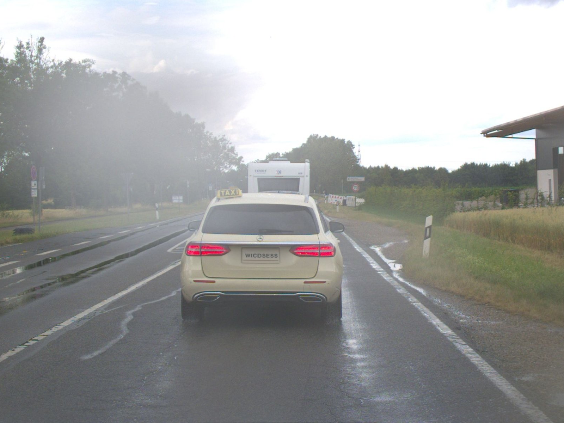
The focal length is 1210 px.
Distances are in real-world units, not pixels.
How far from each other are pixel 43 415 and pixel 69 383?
1305 millimetres

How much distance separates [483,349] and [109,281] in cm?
992

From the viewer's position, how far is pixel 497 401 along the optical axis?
871 centimetres

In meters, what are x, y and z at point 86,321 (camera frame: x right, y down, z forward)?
(-2.25, 1.25, 13.89)

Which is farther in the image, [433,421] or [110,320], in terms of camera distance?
[110,320]

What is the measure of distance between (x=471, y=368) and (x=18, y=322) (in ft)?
20.0

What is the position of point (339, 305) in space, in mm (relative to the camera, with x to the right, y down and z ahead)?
(616, 1004, 12984)

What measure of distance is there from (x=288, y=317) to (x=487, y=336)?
2.16 m

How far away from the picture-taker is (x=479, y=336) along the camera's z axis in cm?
1284

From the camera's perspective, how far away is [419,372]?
10.1 m

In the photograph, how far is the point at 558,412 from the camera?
8486 millimetres

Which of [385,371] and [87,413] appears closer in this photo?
[87,413]

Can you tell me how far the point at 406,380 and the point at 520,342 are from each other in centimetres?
317

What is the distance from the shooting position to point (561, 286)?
53.9 ft

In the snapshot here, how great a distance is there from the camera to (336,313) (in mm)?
12668

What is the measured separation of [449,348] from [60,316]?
5430 mm

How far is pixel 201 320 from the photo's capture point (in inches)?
516

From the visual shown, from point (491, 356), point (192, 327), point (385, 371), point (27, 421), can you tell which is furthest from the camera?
point (192, 327)

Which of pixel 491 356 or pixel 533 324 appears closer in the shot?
pixel 491 356

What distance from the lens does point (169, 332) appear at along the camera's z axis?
12.8 m

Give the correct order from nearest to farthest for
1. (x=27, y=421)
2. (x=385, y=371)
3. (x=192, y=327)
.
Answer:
(x=27, y=421), (x=385, y=371), (x=192, y=327)

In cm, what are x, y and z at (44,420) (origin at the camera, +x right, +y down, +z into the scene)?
(-156, 137, 795)

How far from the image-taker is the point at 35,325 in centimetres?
1370
